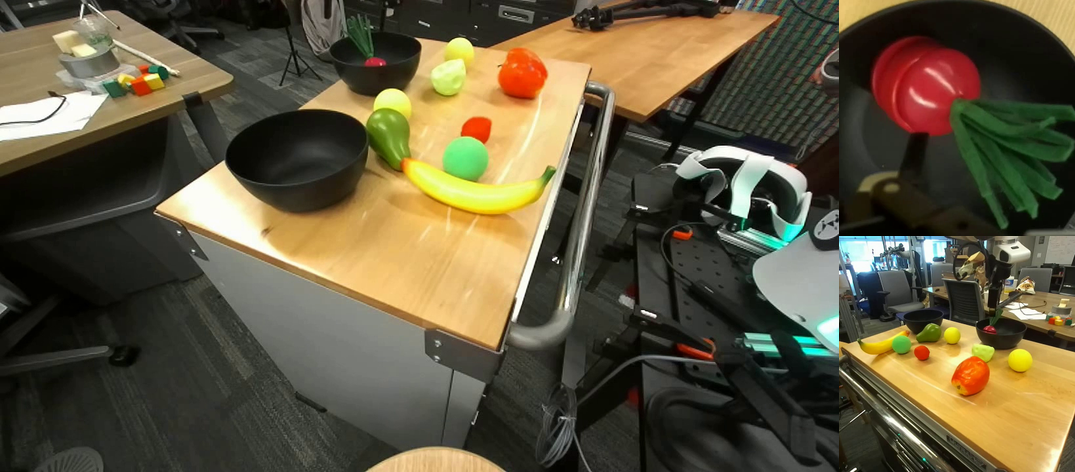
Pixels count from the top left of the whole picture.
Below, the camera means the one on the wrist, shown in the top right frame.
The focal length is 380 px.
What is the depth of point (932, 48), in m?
0.190
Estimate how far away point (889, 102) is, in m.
0.194
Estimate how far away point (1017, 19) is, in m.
0.183
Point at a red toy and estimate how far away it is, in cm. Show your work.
Pixel: (939, 87)
Edge pixels: (893, 120), (950, 48)
Span in pixels = sqrt((950 - 893)**2 + (120 - 48)**2) = 92 px
Real span ~ 4.7 cm
Distance from the camera = focal length * real span / span in pixels = 380 * 4.7 / 92 = 19.4 cm
